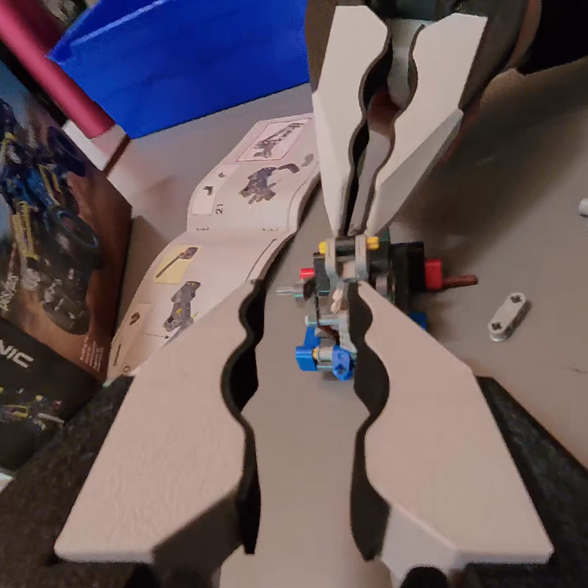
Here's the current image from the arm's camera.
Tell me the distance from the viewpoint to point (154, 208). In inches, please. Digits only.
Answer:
16.1
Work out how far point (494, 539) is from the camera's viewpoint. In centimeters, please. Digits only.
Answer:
6.1
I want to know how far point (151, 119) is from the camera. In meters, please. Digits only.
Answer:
0.501
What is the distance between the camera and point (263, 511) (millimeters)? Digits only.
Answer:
194
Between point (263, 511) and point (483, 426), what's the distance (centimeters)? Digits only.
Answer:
14.3
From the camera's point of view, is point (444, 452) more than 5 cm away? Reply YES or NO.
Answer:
YES
